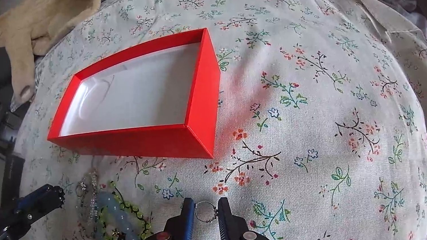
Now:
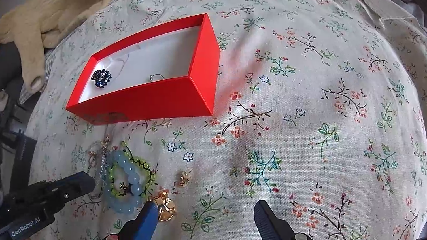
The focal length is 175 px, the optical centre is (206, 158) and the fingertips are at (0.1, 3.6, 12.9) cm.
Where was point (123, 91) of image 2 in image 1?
[109, 132]
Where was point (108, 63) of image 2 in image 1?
[92, 84]
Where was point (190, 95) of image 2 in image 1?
[187, 142]
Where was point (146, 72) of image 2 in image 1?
[135, 99]
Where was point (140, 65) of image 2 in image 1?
[127, 89]
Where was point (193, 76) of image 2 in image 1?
[191, 122]
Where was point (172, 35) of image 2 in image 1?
[165, 53]
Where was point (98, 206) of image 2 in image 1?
out of view
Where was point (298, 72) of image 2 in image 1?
[310, 103]
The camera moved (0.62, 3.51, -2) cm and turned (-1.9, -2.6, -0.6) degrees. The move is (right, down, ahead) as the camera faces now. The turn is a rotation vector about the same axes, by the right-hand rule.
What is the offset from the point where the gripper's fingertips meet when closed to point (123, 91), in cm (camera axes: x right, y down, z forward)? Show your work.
Match in image 1: (109, 132)
Lens distortion: too large to triangulate
Depth ~ 12.8 cm
Right of the camera ~ -7.0 cm
Down from the camera ~ -5.6 cm
From the fingertips = (right, down, depth) - fingertips = (-7.0, -5.6, 12.8) - (0.1, 3.6, 12.9) = (-7.1, -9.2, -0.1) cm
Is that point where the fingertips would close? no
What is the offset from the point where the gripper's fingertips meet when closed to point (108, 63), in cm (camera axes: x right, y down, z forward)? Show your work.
Match in image 1: (92, 84)
Lens distortion: too large to triangulate
Depth ~ 18.9 cm
Right of the camera ~ -13.6 cm
Down from the camera ~ -13.3 cm
From the fingertips = (right, down, depth) - fingertips = (-13.6, -13.3, 18.9) - (0.1, 3.6, 12.9) = (-13.7, -16.9, 6.0) cm
Is that point where the fingertips would close? no
